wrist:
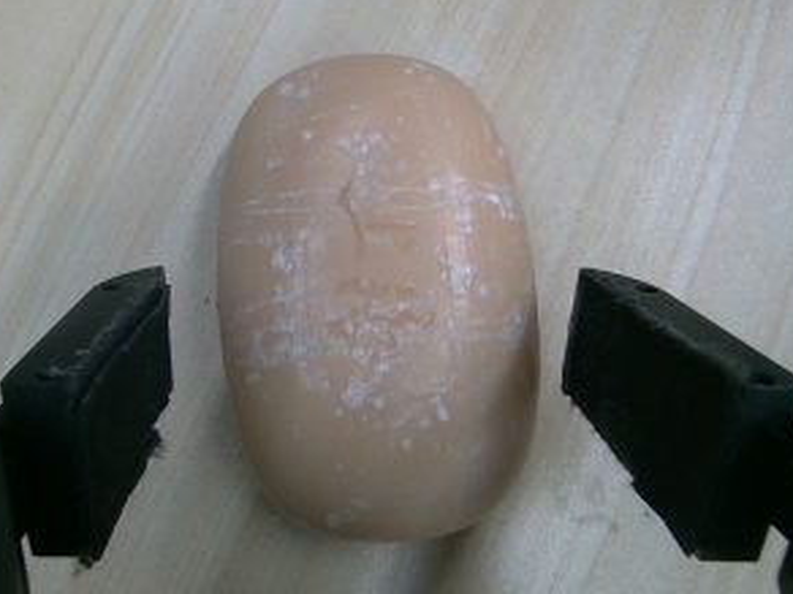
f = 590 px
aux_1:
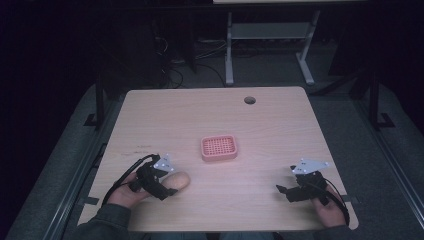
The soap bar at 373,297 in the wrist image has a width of 2 inches.
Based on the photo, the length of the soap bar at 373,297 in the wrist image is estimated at 4 inches.
